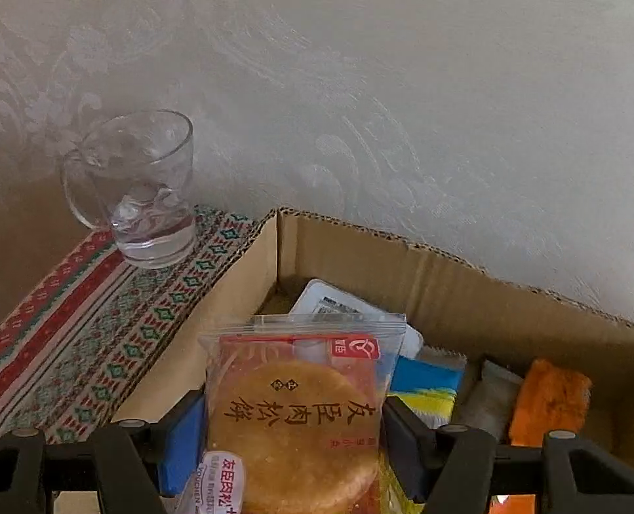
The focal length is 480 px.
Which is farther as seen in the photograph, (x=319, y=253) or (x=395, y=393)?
(x=319, y=253)

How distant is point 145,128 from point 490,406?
0.918 ft

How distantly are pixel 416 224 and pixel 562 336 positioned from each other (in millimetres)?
124

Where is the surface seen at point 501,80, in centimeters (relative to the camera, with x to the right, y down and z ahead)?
(10.2, -9.8, 24.3)

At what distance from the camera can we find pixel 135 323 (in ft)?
0.996

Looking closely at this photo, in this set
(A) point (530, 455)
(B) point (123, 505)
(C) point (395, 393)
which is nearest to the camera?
(B) point (123, 505)

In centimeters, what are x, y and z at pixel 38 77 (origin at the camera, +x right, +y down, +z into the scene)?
(-24.9, -16.8, 37.0)

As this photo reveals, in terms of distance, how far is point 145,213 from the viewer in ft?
1.080

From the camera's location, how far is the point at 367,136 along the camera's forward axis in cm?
29.9

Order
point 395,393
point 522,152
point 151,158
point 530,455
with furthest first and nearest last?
point 151,158 > point 522,152 > point 395,393 > point 530,455

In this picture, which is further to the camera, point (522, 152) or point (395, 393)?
point (522, 152)

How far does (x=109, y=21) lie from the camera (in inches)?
12.19

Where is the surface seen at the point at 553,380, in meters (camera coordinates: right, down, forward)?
(0.131, 0.066, 0.241)

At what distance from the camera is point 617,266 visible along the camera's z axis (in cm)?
27.8

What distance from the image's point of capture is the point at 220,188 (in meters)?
0.374

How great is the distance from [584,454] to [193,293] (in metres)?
0.287

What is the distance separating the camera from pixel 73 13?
1.029 feet

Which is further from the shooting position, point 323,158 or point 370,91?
point 323,158

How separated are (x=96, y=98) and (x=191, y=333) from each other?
0.255m

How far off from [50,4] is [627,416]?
50.9 centimetres

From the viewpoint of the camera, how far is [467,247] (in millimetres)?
320

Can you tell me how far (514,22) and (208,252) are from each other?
0.853 feet

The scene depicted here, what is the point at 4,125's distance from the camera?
1.417ft
